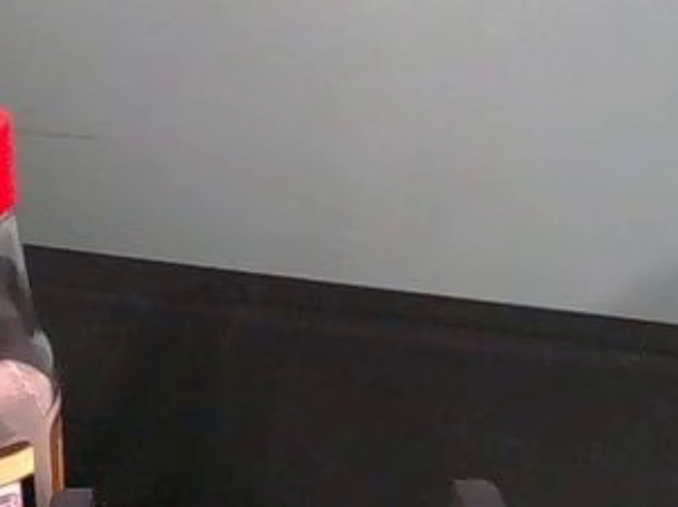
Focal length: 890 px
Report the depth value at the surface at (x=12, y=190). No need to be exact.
The surface at (x=12, y=190) is at a depth of 22 cm.
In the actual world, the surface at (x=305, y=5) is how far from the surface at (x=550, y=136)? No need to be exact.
The real-world distance between the surface at (x=305, y=5) and the surface at (x=550, y=136) is approximately 25 cm.
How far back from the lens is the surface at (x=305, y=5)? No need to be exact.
Along the camera's viewing axis, the surface at (x=305, y=5) is 76 cm out.
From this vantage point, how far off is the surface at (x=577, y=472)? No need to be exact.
The depth of the surface at (x=577, y=472) is 41 cm.
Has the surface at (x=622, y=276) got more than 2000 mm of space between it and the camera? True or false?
false
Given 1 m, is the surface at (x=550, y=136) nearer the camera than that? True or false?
true
